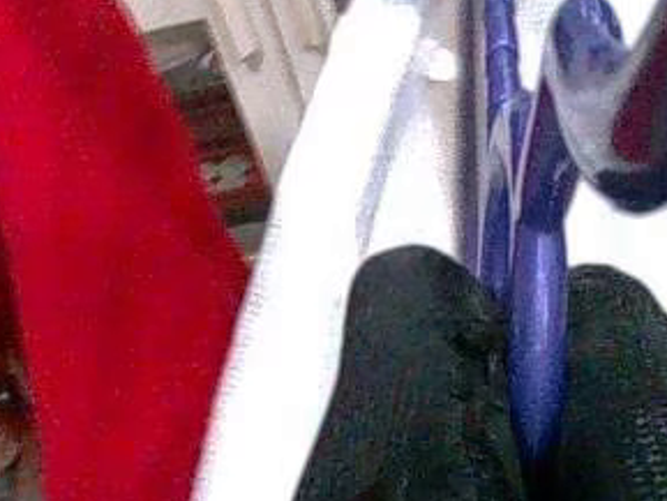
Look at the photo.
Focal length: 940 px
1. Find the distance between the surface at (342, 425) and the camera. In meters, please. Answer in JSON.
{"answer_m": 0.069}
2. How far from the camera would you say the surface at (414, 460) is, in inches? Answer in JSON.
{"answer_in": 2.4}
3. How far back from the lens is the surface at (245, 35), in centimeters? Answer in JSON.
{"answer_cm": 86.4}
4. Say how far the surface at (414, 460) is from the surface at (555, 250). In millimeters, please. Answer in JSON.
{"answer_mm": 27}
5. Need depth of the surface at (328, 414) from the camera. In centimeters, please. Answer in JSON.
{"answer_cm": 7.1}
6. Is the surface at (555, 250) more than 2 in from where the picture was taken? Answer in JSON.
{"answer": true}
